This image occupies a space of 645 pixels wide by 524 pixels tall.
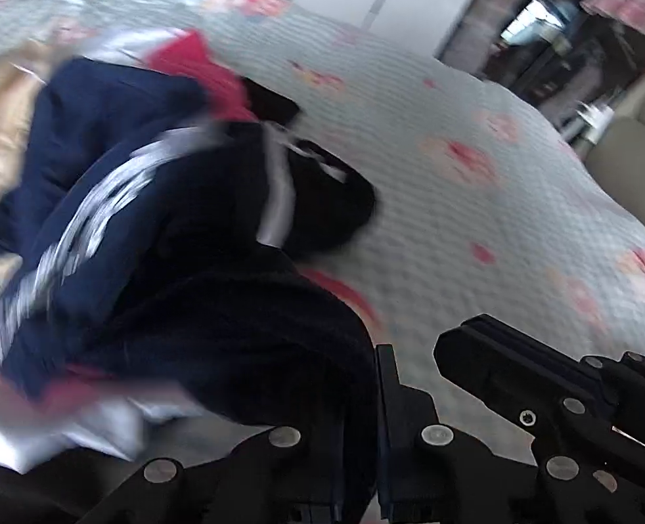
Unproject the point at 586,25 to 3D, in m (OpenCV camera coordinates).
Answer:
(1.363, -1.250, 1.524)

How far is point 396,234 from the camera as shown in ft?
1.659

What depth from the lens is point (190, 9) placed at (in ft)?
2.443

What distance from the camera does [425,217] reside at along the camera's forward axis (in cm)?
56.5

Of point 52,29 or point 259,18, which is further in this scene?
point 259,18

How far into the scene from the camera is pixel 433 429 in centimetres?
7.3

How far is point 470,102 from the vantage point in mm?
964

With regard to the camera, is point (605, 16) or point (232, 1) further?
point (605, 16)

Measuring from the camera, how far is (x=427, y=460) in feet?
0.224

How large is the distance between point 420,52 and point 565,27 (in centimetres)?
82.9

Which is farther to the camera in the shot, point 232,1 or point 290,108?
point 232,1

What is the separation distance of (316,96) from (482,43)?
1549mm

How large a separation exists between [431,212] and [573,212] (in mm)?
472

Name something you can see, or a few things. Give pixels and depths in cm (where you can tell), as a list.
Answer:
- navy printed garment (104, 211)
- black knit garment (235, 343): 10.8 cm

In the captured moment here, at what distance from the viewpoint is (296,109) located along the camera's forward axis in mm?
580

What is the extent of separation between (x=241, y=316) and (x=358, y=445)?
4.6 cm

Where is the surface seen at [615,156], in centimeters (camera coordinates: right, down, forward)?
(103.0, -37.2, 112.6)

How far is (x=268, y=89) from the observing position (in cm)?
57.9
